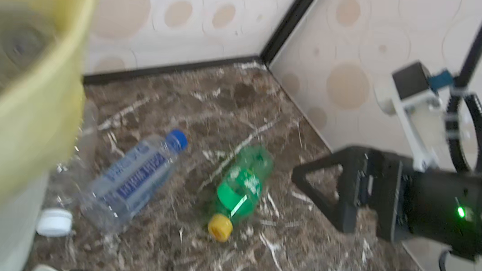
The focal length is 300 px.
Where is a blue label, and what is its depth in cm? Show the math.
Pixel: (140, 176)
Endpoints: (119, 196), (162, 155)
Apparent size = √((162 - 119)² + (196 - 155)²) = 59 px
True size ≈ 7.2 cm
Distance = focal length · true size / apparent size = 300 · 7.2 / 59 = 36.6 cm
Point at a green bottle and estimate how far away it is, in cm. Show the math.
Pixel: (239, 191)
Endpoints: (217, 240), (260, 146)
Apparent size = √((260 - 217)² + (240 - 146)²) = 103 px
True size ≈ 15.4 cm
Distance = focal length · true size / apparent size = 300 · 15.4 / 103 = 44.9 cm
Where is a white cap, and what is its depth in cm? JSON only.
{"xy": [56, 219], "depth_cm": 32.6}
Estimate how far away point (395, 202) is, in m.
0.23
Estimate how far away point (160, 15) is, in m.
0.54
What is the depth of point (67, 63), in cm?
13.2
